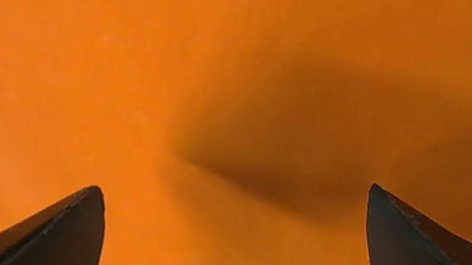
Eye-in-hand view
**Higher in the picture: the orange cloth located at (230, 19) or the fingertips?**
the orange cloth located at (230, 19)

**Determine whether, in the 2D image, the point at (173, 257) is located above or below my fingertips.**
below

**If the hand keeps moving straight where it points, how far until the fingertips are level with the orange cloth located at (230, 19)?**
39 mm

